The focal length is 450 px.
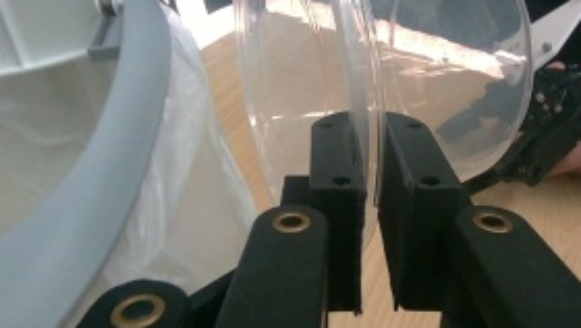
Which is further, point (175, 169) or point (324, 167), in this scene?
point (175, 169)

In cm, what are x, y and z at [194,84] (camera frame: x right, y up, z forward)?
(-3.4, 2.9, 16.4)

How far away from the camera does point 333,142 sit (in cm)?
9.4

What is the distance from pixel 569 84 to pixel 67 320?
35.4 cm

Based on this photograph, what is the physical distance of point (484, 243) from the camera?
0.07 meters

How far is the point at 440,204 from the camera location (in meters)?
0.07

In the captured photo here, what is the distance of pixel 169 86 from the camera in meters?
0.14

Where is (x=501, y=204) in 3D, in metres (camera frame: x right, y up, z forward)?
(0.191, -0.037, 0.396)

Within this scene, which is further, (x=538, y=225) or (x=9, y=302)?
(x=538, y=225)

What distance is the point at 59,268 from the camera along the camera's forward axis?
0.302 feet

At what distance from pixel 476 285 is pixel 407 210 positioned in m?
0.02

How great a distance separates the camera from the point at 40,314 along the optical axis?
87mm

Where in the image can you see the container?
(434,44)

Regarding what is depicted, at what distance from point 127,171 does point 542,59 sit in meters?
0.32

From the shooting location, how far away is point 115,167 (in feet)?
0.36

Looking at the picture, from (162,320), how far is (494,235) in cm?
4.8

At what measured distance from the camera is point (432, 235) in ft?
0.25
